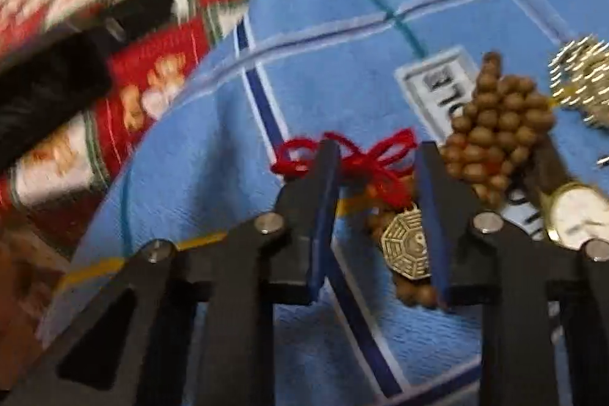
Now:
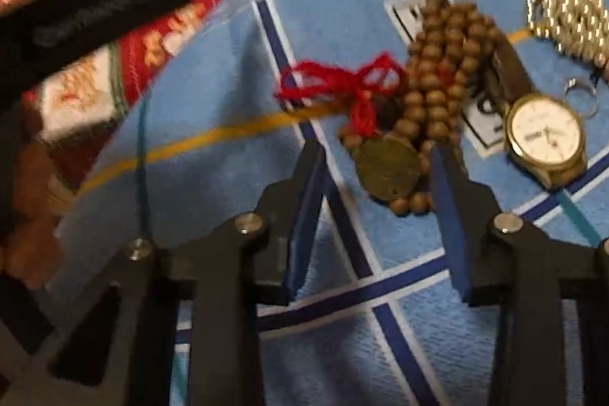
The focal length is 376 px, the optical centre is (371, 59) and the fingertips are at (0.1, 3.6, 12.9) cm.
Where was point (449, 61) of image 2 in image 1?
[498, 150]
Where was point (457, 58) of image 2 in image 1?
[507, 146]
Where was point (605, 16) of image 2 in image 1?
out of view
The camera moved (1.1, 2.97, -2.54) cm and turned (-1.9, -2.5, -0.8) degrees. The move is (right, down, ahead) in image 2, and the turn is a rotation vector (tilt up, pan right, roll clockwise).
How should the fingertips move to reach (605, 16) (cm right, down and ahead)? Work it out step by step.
Match in image 1: out of view, so can't triangulate
Depth by eye ≈ 16.4 cm
Right of the camera ≈ 11.9 cm
Down from the camera ≈ -2.2 cm
Offset = (right, down, depth) − fingertips = (11.9, -2.2, 16.4) − (0.1, 3.6, 12.9) = (11.8, -5.8, 3.5) cm
If I closed now, would that point be between the fingertips? no
